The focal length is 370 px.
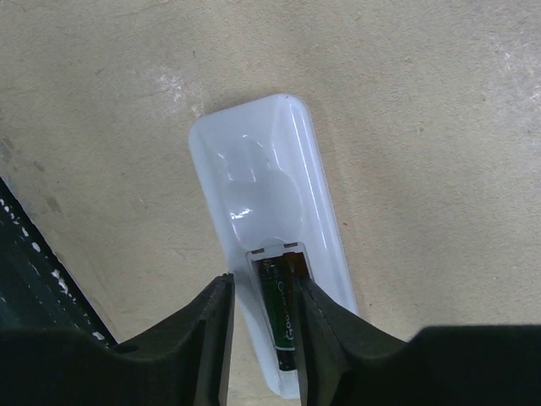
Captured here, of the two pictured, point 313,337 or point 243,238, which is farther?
point 243,238

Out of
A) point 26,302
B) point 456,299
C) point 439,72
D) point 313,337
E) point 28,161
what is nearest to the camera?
point 313,337

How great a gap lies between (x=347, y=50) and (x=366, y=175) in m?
0.049

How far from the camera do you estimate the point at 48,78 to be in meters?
0.165

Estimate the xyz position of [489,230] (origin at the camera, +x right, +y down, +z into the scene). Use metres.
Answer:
(0.089, 0.011, 0.148)

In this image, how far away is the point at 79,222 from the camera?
0.184 m

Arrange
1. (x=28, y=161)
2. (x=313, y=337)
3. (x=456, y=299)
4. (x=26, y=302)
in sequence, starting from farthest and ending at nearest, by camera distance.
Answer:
(x=26, y=302) → (x=28, y=161) → (x=456, y=299) → (x=313, y=337)

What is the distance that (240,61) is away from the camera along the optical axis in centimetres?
14.8

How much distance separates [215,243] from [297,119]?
0.071 metres

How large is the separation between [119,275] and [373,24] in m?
0.164

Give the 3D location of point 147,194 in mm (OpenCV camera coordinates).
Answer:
(-58, -4, 172)

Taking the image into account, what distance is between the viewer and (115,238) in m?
0.182

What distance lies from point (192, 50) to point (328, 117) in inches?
2.44

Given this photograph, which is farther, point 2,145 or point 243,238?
point 2,145

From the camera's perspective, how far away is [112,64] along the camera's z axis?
0.518 ft

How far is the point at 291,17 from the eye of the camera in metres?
0.140

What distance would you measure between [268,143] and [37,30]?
0.386 feet

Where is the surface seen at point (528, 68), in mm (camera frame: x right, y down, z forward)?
(92, -48, 131)

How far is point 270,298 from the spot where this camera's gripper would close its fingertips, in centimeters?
1.0

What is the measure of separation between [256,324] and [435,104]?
113mm

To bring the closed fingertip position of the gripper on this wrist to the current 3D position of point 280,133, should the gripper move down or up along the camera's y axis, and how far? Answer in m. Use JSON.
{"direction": "up", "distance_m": 0.054}

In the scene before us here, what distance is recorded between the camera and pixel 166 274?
0.182 meters

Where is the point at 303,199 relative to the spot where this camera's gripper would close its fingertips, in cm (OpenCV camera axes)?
(1.5, -3.0, -0.8)

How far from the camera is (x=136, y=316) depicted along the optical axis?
0.193 meters

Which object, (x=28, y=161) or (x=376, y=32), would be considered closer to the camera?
(x=376, y=32)

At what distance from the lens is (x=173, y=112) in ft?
0.521

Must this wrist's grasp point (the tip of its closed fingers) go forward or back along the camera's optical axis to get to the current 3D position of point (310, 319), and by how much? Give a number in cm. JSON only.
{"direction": "back", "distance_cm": 5.9}
